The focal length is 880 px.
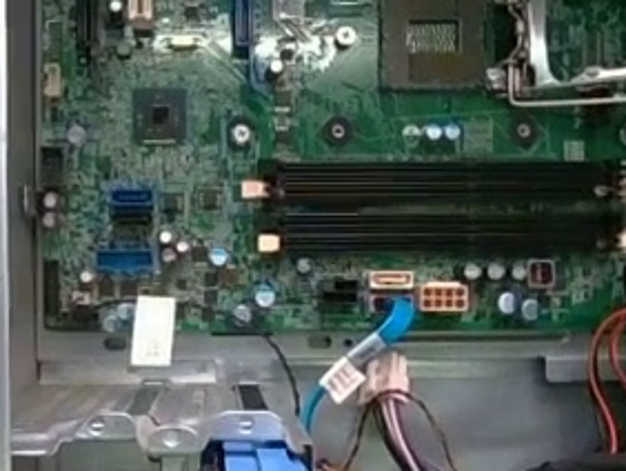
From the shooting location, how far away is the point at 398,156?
0.36 m

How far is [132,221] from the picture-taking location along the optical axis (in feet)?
1.12

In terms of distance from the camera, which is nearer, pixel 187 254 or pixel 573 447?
pixel 187 254

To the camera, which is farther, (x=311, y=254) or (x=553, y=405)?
(x=553, y=405)

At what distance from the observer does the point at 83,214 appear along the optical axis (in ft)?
1.13

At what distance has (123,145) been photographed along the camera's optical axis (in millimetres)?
348

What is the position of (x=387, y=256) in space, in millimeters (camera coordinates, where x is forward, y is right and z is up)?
(356, 29, -9)

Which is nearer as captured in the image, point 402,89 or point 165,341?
point 165,341

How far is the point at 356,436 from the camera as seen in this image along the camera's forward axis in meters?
0.36

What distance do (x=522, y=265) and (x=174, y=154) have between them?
0.14 meters

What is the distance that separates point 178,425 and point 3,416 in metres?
0.04

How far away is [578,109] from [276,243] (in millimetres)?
136

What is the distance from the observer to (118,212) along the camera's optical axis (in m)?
0.34

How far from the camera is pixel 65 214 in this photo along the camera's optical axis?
0.34m

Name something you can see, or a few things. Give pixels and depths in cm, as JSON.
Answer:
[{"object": "small white tag", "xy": [152, 329], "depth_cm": 28.7}]

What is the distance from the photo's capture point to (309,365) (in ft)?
1.18

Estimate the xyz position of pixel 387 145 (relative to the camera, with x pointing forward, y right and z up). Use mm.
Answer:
(361, 29, 36)

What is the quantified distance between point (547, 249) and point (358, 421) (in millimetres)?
102
